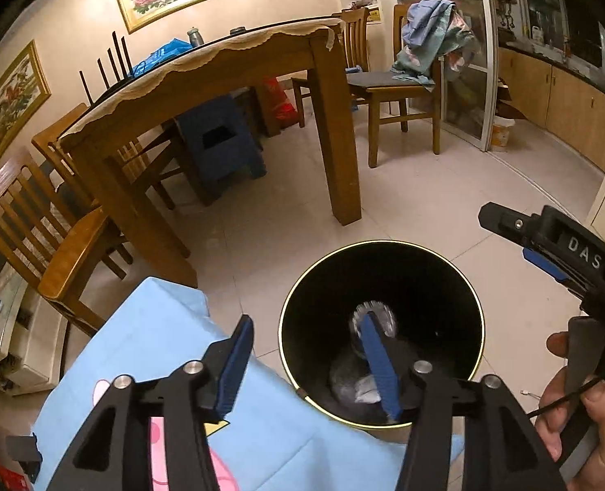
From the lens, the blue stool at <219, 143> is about 1190 millimeters away.
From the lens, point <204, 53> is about 440 millimeters away.
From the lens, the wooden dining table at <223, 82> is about 517 millimeters away.
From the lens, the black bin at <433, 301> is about 335 millimeters away.
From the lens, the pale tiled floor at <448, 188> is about 1031 millimeters away.
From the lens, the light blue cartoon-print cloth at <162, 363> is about 243 millimeters away.
